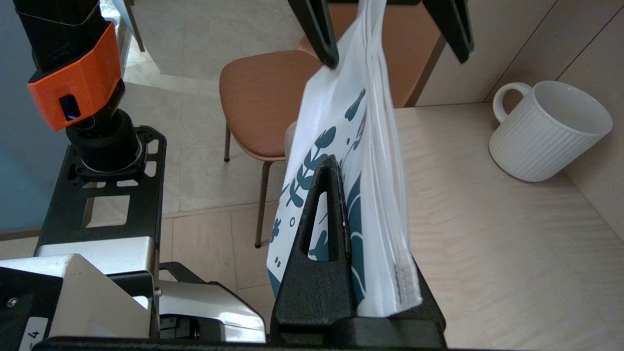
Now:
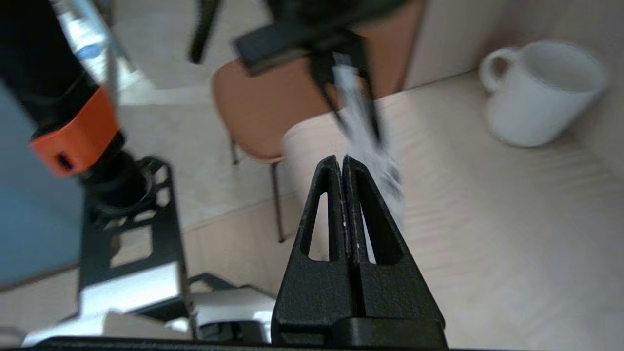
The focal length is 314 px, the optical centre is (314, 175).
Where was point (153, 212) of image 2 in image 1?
[136, 183]
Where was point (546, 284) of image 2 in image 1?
[531, 314]
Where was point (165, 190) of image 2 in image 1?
[155, 162]
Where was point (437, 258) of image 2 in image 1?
[427, 270]
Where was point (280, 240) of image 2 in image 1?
[256, 244]
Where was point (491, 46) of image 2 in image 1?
[503, 82]
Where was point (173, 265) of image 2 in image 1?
[147, 240]
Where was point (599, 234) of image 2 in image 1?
[587, 275]
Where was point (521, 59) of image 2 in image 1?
[533, 94]
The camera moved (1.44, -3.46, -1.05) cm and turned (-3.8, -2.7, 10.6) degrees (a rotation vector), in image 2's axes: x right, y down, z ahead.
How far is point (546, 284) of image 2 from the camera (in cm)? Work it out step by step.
In image 1: (531, 314)
Lens distortion: small
With the camera's turn undone = (531, 314) rotated by (3.8, 2.7, -10.6) degrees = (569, 251)
Parallax in y = 251 − 284 = -33 px
Pixels from centre = 251 − 175 = 76 px
Depth = (focal length × move down − pixels from centre × move ahead) ÷ parallax = (314 × (-3.46) − 76 × (-1.05)) ÷ (-33) = (-1086.44 − (-79.8)) ÷ (-33) = -1006.64 ÷ (-33) = 30.5 cm
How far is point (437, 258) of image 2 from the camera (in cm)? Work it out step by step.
In image 1: (427, 270)
Lens distortion: small
With the camera's turn undone = (427, 270) rotated by (3.8, 2.7, -10.6) degrees = (456, 226)
Parallax in y = 226 − 258 = -32 px
Pixels from centre = 226 − 175 = 51 px
Depth = (focal length × move down − pixels from centre × move ahead) ÷ parallax = (314 × (-3.46) − 51 × (-1.05)) ÷ (-32) = (-1086.44 − (-53.55)) ÷ (-32) = -1032.89 ÷ (-32) = 32.3 cm
